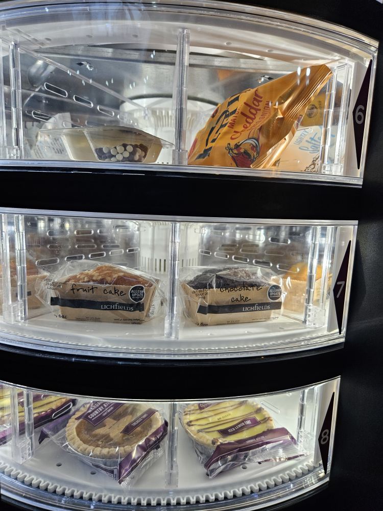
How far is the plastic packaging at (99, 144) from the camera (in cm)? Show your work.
Opposite edges: (50, 139), (171, 144)
Real size ≈ 12.8 cm
Apparent size = √((171 - 50)² + (144 - 139)²) = 121 px
Focal length ≈ 340 px
Depth = focal length × real size / apparent size = 340 × 12.8 / 121 = 36.0 cm
